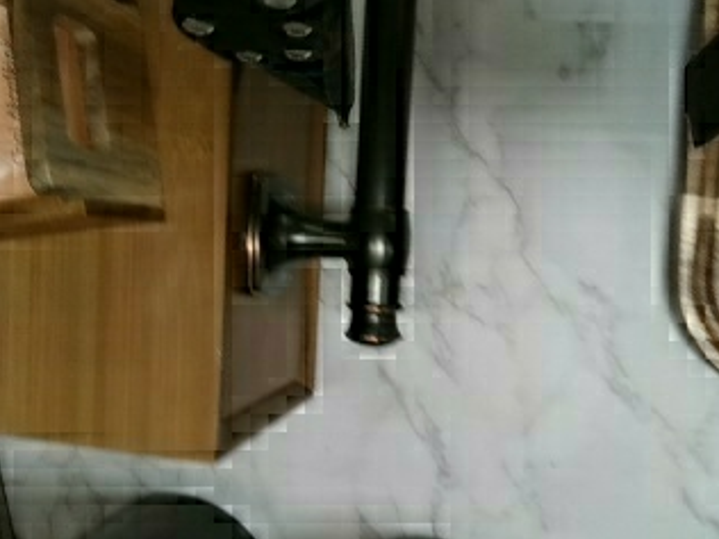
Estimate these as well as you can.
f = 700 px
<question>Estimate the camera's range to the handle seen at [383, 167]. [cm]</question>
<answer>28.3 centimetres.</answer>
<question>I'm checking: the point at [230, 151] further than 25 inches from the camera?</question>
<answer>No.</answer>
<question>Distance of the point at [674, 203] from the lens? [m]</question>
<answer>0.335 metres.</answer>
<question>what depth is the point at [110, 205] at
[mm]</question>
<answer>227 millimetres.</answer>
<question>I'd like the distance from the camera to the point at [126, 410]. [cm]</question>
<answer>26.6 centimetres.</answer>
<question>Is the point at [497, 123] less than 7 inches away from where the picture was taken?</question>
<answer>No.</answer>
